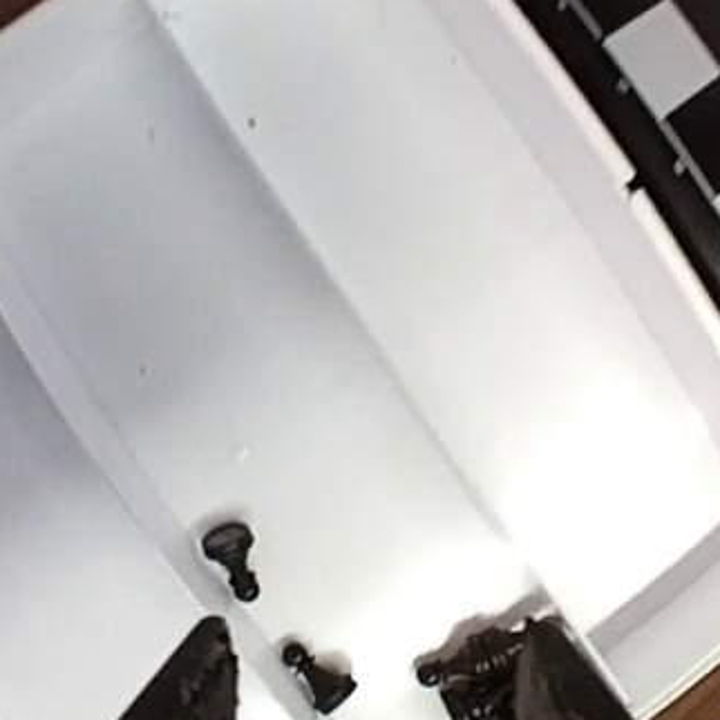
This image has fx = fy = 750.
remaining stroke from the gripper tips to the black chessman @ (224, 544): 9.1 cm
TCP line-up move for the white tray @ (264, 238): left by 3.4 cm / up by 0.1 cm
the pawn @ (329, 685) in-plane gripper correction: left by 1.4 cm / down by 11.6 cm
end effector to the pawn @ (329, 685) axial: 7.3 cm
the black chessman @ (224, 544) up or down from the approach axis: down
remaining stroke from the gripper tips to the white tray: 14.5 cm
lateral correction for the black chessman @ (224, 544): left
